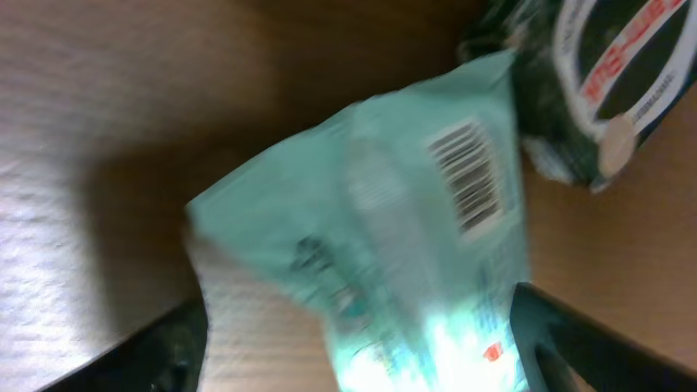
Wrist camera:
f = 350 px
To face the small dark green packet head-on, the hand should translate 0.070 metres to the right and 0.062 metres up.
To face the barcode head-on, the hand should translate 0.028 metres to the right and 0.046 metres up.
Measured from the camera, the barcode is 0.084 metres away.
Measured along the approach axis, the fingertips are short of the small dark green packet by 0.028 metres.
